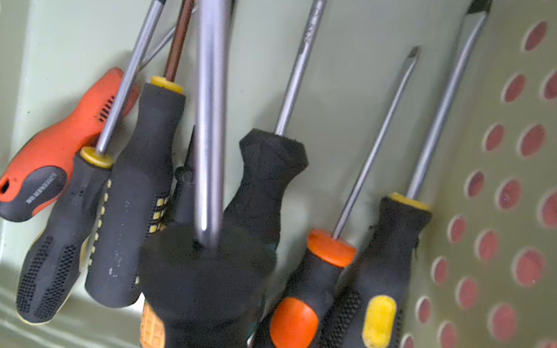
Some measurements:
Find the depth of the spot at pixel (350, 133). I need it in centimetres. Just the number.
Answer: 14.8
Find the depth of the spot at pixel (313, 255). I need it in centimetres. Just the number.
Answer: 13.9
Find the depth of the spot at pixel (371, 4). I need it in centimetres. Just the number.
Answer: 14.3
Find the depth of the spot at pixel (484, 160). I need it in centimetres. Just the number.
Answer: 12.8
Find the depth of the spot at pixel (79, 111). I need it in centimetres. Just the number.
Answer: 13.6
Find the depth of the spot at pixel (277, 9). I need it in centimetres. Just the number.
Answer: 14.2
